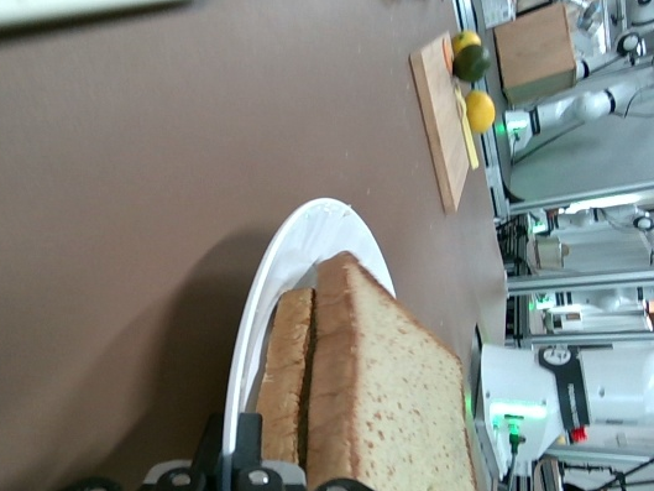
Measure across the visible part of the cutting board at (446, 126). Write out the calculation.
Real span ≈ 24.3 cm
Edge pixels: (429, 45), (461, 192)
Span in pixels = √((461 − 429)² + (192 − 45)²) = 150 px
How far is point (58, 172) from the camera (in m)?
0.16
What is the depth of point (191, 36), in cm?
23.1
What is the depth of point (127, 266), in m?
0.18
